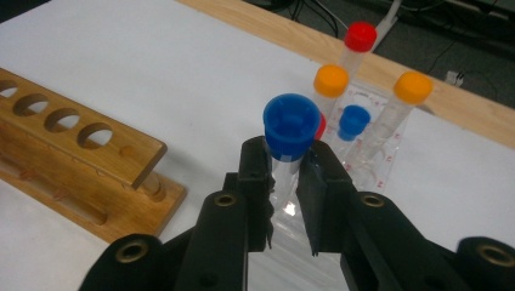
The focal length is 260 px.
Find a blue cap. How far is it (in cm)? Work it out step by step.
Location: (355, 119)
Endpoints: (341, 138), (361, 108)
Size in pixels = sqrt((361 - 341)^2 + (138 - 108)^2) = 36 px
Actual size: about 2.2 cm
Depth = focal length * actual size / size in pixels = 260 * 2.2 / 36 = 15.9 cm
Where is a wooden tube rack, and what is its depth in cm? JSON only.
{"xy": [47, 167], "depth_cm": 23.9}
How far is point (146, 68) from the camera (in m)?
0.337
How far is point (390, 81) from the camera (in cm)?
37.1
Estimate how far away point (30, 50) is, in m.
0.346
